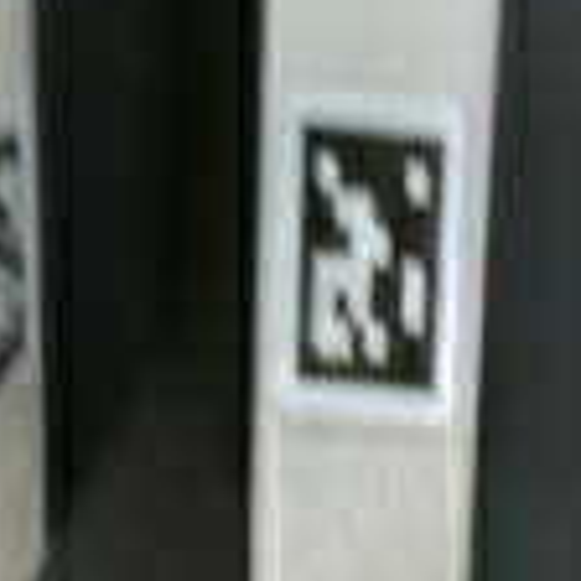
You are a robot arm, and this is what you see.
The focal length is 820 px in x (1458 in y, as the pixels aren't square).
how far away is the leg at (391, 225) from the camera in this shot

approximately 4.4in

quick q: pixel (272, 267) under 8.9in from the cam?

yes

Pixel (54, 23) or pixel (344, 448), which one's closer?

pixel (344, 448)

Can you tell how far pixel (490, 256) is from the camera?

approximately 5.7in

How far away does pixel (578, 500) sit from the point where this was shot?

approximately 5.9in

